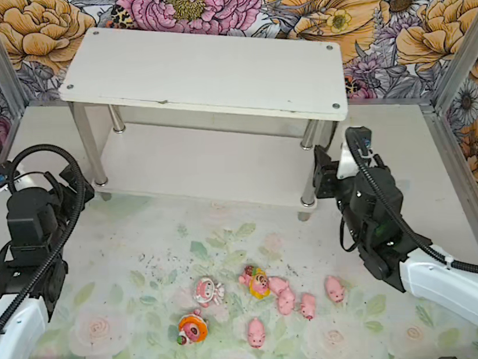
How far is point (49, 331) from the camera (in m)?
0.846
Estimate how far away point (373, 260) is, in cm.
64.3
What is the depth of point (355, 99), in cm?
127.8
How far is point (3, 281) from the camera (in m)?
0.582
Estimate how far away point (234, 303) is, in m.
0.882
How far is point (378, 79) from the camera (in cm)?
123.1
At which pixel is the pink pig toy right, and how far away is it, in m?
(334, 288), 0.883 m
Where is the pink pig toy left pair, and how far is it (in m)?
(285, 299), 0.853 m
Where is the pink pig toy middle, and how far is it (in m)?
(309, 302), 0.877 m
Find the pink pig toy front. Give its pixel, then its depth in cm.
(256, 333), 82.3 cm
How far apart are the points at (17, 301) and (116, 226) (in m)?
0.459
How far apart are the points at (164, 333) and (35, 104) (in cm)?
74.7
